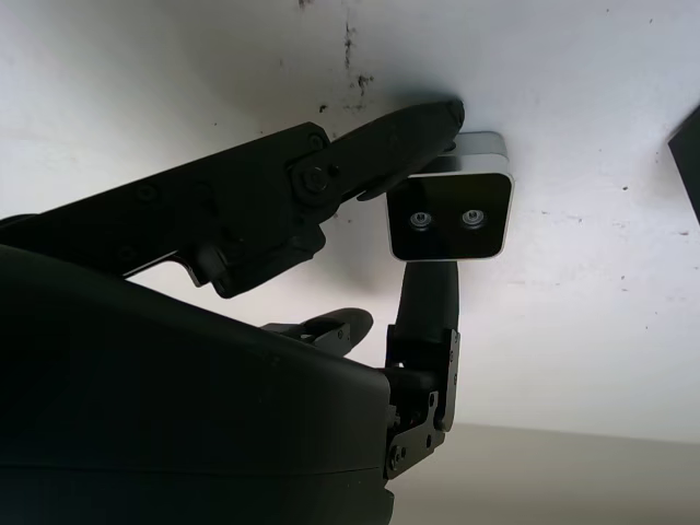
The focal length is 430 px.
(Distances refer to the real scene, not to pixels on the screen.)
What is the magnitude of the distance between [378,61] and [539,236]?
0.375 ft

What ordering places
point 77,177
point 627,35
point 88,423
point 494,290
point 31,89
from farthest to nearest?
point 494,290 > point 77,177 > point 31,89 > point 627,35 > point 88,423

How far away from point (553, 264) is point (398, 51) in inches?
5.50

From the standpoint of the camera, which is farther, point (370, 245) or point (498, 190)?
point (370, 245)

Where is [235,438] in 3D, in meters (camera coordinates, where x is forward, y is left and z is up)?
(0.062, 0.018, -0.025)

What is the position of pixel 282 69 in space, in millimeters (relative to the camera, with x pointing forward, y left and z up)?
(133, 24, 60)

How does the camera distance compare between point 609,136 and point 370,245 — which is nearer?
point 609,136

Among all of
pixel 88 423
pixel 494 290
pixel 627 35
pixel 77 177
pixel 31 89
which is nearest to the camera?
pixel 88 423

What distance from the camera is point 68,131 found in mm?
159

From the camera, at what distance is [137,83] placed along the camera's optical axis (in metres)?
0.139

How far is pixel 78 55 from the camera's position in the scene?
0.132 metres

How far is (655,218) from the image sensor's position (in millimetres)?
182

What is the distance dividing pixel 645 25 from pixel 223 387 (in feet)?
0.449

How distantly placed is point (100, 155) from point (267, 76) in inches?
3.23

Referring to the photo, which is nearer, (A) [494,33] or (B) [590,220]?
(A) [494,33]

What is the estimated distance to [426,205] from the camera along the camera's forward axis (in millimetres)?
144

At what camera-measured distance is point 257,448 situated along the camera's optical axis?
0.212 ft

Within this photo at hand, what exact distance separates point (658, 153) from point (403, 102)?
95 mm

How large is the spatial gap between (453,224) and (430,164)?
0.024m

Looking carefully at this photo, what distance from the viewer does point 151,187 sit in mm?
71

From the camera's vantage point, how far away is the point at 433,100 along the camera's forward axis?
0.140 metres

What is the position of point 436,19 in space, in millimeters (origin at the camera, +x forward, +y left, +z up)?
(118, -21, 67)

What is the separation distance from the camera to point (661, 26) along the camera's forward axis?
11.4cm
